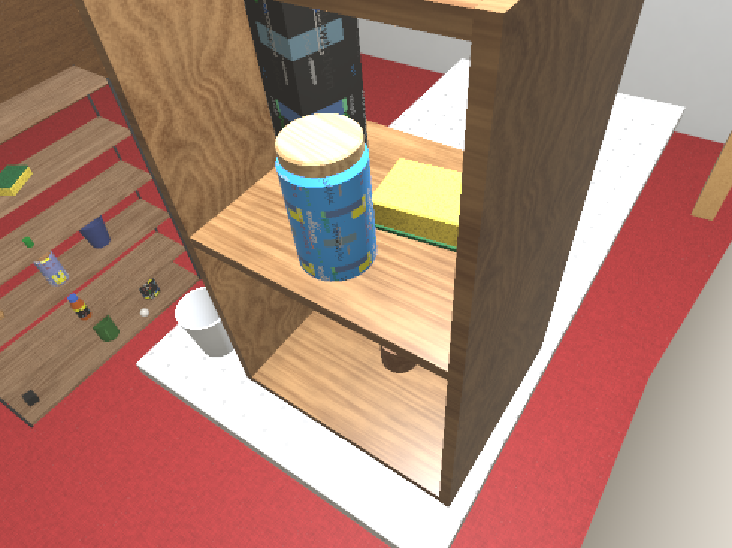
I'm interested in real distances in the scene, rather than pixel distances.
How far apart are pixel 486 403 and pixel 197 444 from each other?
4.562 ft

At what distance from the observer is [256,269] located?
522mm

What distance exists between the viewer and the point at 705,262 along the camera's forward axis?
2063 millimetres

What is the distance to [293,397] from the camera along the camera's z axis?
738mm

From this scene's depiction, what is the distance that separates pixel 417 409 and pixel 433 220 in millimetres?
314

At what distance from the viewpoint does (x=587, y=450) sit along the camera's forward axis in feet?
5.269

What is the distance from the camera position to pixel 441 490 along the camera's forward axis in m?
0.613

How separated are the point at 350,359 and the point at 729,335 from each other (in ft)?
1.854

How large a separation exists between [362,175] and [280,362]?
42.6 cm

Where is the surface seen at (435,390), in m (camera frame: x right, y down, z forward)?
(0.094, 0.159, 0.730)

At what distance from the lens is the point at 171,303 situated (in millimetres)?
2120

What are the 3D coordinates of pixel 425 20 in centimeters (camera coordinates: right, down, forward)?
(2.6, -11.2, 24.0)

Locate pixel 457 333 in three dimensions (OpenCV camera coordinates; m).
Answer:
(0.065, 0.043, 0.385)

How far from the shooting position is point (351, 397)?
73.2cm

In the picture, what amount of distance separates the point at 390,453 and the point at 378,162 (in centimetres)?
36.0

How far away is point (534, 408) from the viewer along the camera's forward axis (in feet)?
5.608

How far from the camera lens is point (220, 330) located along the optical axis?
76.0 centimetres
